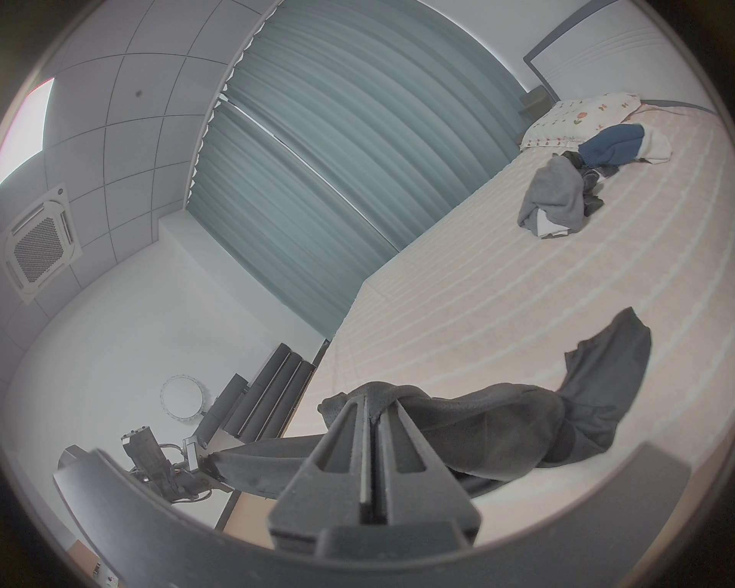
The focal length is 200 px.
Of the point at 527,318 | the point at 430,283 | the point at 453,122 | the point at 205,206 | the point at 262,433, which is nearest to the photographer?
the point at 527,318

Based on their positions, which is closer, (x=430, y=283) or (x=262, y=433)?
(x=430, y=283)

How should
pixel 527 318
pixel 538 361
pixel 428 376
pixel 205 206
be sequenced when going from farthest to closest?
pixel 205 206, pixel 428 376, pixel 527 318, pixel 538 361

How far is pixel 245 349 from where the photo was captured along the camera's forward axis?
2.20 metres

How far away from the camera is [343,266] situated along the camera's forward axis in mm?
2017

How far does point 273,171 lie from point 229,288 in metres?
1.49

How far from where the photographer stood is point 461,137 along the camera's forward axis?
112.1cm

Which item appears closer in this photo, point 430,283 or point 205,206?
point 430,283

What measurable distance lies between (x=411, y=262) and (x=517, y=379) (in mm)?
868

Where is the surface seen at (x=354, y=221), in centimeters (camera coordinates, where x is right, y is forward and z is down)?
(-10.9, 170.9, -65.6)

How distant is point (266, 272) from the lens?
2.35m

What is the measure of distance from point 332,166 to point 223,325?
2195 mm

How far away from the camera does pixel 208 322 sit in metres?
2.02

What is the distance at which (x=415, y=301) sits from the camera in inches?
28.02

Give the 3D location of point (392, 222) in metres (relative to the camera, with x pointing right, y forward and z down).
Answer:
(0.221, 1.639, -0.614)

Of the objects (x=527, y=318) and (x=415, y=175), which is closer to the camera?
(x=527, y=318)

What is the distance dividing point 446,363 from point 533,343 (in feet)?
0.59

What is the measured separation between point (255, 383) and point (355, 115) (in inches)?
104.83

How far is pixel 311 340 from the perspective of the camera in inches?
103.94

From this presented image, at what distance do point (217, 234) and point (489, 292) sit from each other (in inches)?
118.97

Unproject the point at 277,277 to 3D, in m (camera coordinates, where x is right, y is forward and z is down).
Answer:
(-1.119, 2.354, -0.214)

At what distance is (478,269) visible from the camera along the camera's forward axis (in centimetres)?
53.5
